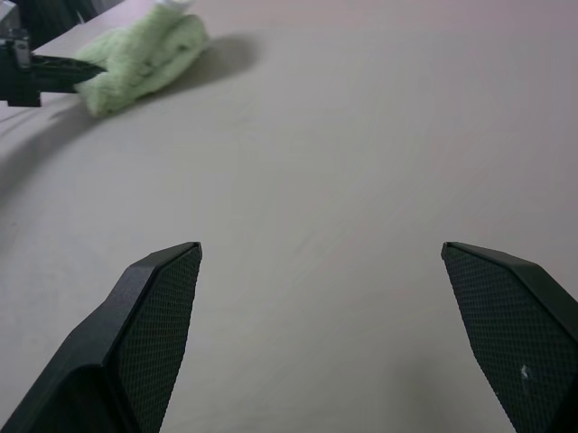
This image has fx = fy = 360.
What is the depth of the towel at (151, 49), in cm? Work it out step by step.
True size ≈ 14.1 cm
Edges: (79, 93), (202, 19)
Size in pixels = sqrt((202 - 79)^2 + (93 - 19)^2) = 144 px
Distance from the camera = focal length * true size / size in pixels = 360 * 14.1 / 144 = 35.2 cm
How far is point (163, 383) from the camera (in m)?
0.07
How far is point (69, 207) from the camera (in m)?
0.26
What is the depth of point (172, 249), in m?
0.09
